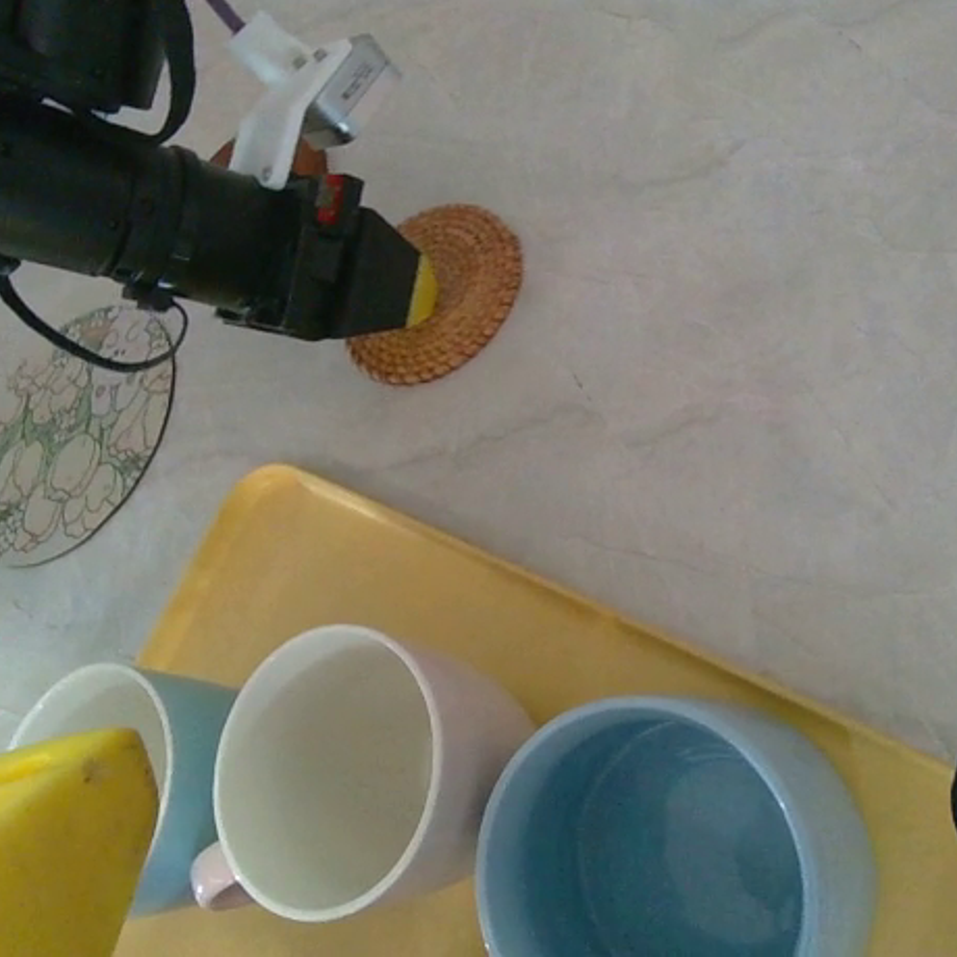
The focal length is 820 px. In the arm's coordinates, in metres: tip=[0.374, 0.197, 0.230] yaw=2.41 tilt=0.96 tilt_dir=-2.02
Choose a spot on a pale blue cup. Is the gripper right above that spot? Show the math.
Pale blue cup: pixel (660, 826)
Spot straight below the gripper: (788, 818)
Offset right in the picture ≈ -0.044 m
Offset up in the picture ≈ -0.002 m
Picture right, in the arm's axes = (cos(yaw), sin(yaw)) = (cos(2.41), sin(2.41)) = (-0.744, 0.668)
Picture up, in the arm's axes = (-sin(yaw), cos(yaw)) = (-0.668, -0.744)
Move = offset right · picture right + offset up · picture up = -0.044 · (-0.744, 0.668) + (-0.002) · (-0.668, -0.744) = (0.034, -0.028) m
Target = tip + move = (0.374, 0.197) + (0.034, -0.028) = (0.408, 0.169) m
Length of the move = √(0.034² + (-0.028)²) = 0.044 m
Lined up (within 0.02 m)? 0.044 ≥ 0.02, so no
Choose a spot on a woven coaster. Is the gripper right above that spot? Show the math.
Woven coaster: pixel (475, 254)
Spot straight below the gripper: (788, 818)
Offset right in the picture ≈ -0.120 m
Offset up in the picture ≈ 0.266 m
Picture right, in the arm's axes = (cos(yaw), sin(yaw)) = (cos(2.41), sin(2.41)) = (-0.744, 0.668)
Picture up, in the arm's axes = (-sin(yaw), cos(yaw)) = (-0.668, -0.744)
Move = offset right · picture right + offset up · picture up = -0.120 · (-0.744, 0.668) + 0.266 · (-0.668, -0.744) = (-0.088, -0.278) m
Target = tip + move = (0.374, 0.197) + (-0.088, -0.278) = (0.286, -0.081) m
Length of the move = √((-0.088)² + (-0.278)²) = 0.292 m
Lined up (within 0.02 m)? 0.292 ≥ 0.02, so no
